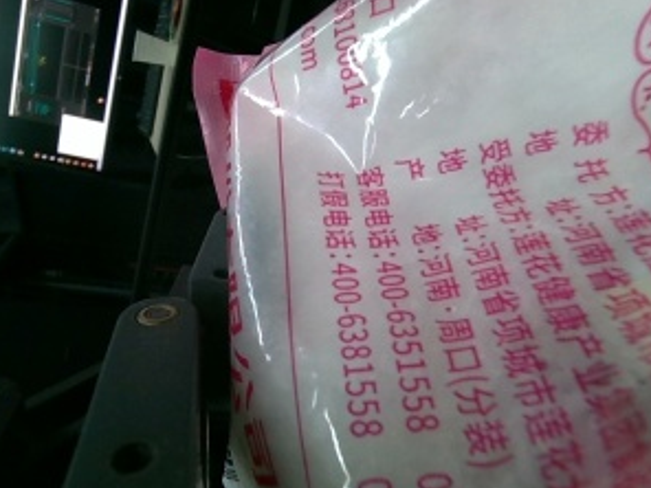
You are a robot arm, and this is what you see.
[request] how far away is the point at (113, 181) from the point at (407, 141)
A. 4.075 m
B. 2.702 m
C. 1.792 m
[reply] C
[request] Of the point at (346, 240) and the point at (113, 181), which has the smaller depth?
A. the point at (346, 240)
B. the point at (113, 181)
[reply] A
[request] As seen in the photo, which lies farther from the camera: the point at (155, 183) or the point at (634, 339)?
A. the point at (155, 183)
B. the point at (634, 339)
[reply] A
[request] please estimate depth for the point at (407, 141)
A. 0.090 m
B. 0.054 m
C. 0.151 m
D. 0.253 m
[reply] A
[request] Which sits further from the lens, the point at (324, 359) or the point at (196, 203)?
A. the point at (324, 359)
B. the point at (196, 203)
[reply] B
